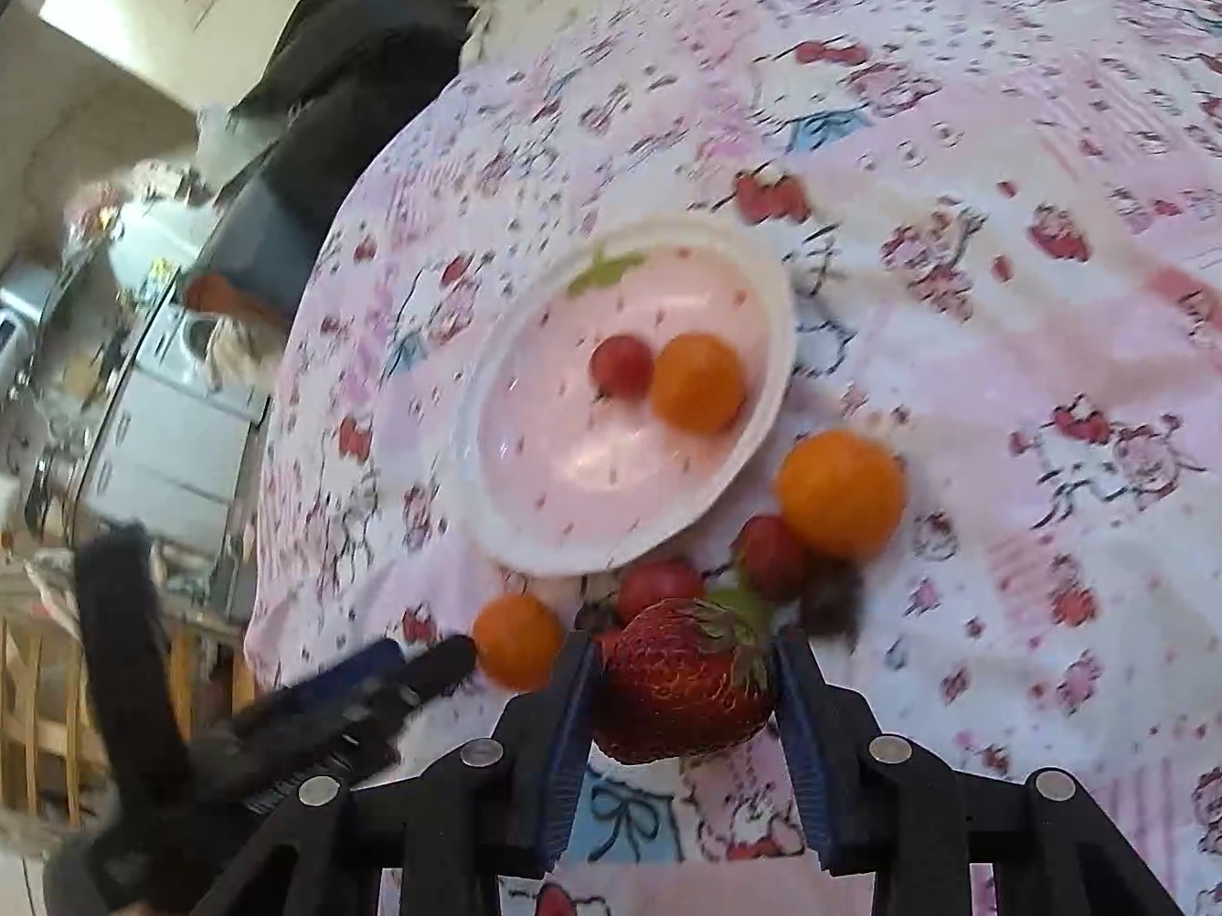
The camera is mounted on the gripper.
> Laying a cloth over one half of the frame, right or left, which half leaves the part of the pink cartoon-print cloth located at (1097, 206) uncovered?
left
> Which half, top or bottom, does the pink cartoon-print cloth located at (1097, 206) occupy after the frame is given a three-quarter turn clockwise?
top
> With the camera held level facing north, which way from centre lies the round orange located at (837, 486), east or west?
east
